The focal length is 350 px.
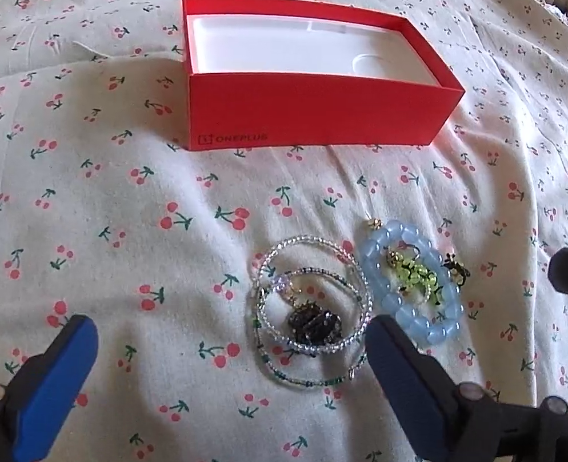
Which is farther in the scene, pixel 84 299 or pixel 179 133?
pixel 179 133

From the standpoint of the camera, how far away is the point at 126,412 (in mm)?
126

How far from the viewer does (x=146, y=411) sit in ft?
0.414

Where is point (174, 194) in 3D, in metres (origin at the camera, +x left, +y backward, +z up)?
(0.057, -0.175, 0.019)

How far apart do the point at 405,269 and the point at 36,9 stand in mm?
398

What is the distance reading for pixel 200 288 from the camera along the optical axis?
16.1 centimetres

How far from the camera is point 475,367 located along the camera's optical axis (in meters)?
0.172

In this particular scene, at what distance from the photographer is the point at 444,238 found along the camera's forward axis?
0.700 feet

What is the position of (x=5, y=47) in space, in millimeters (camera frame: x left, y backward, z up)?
(225, -193, 156)

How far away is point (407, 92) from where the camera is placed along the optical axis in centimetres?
19.3

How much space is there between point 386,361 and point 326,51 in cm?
19.9

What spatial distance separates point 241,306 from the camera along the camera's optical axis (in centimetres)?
16.4

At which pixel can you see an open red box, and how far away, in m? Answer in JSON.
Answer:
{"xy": [318, 115], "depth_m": 0.197}

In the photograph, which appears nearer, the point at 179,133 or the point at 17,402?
the point at 17,402

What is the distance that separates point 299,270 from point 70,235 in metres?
0.120

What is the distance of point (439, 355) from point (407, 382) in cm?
10.7

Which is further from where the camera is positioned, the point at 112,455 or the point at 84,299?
the point at 84,299

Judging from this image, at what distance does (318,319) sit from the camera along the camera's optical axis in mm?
167
